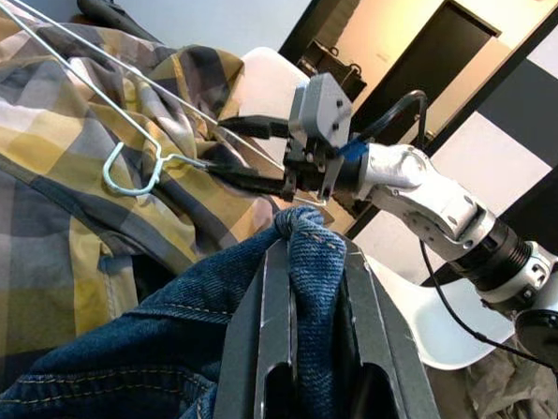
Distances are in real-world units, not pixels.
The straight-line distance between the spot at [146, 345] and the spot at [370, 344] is eight centimetres.
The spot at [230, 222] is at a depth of thirty-six centimetres.
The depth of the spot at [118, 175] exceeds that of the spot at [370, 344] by twenty-three centimetres.
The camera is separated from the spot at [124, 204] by twenty-eight centimetres.
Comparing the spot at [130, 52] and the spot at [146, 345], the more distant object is the spot at [130, 52].
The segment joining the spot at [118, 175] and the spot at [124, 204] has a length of three centimetres.
